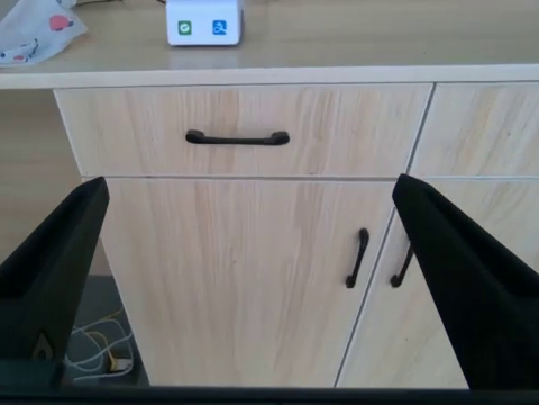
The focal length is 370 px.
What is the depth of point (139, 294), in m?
0.70
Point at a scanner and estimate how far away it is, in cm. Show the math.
Position in the image: (201, 23)
Edges: (166, 23), (243, 23)
Size in the image = 243 − 166 = 77 px
True size ≈ 9.7 cm
Distance = focal length × true size ÷ size in the image = 370 × 9.7 ÷ 77 = 46.6 cm
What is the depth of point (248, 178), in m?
0.52
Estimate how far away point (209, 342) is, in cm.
81.1
